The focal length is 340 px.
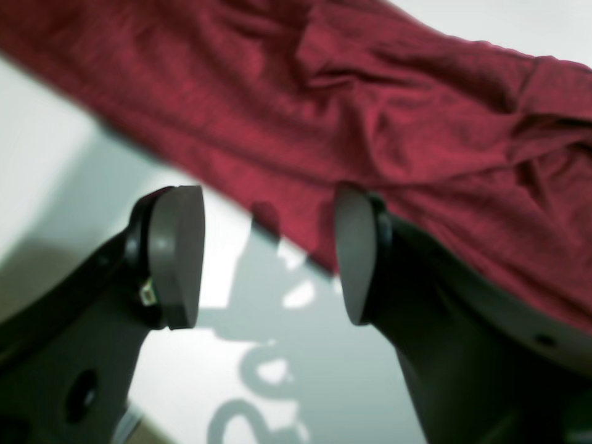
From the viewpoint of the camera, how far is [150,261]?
0.08 meters

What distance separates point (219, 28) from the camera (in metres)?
0.25

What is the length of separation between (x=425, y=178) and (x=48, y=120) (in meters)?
0.28

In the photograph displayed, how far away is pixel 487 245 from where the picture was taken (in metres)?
0.25

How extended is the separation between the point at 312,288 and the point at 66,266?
18.0 cm

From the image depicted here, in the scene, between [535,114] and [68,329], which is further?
[535,114]

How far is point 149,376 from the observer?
0.742 ft

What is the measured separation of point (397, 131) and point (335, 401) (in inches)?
7.52

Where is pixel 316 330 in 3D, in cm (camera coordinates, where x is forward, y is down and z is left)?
(23.7, 7.6, -1.4)

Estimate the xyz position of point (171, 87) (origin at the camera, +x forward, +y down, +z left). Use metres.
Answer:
(0.241, -0.099, 0.092)

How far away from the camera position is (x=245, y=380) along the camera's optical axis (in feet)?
0.75

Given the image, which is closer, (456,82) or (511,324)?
(511,324)

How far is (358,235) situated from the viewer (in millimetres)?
97

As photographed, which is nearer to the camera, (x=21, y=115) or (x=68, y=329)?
(x=68, y=329)

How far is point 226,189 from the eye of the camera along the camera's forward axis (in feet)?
0.78

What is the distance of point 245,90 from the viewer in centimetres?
24.4
